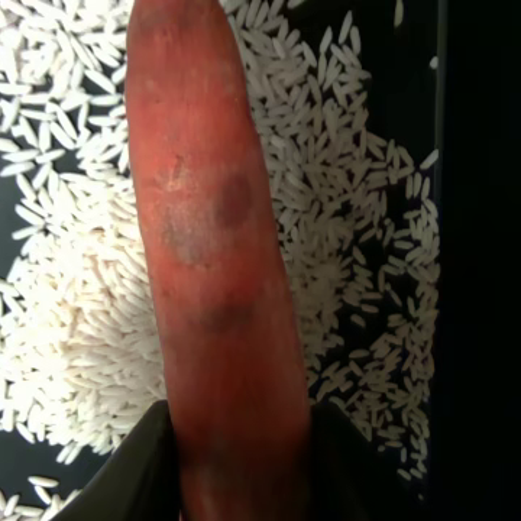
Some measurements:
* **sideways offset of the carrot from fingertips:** Left by 0.4 cm.
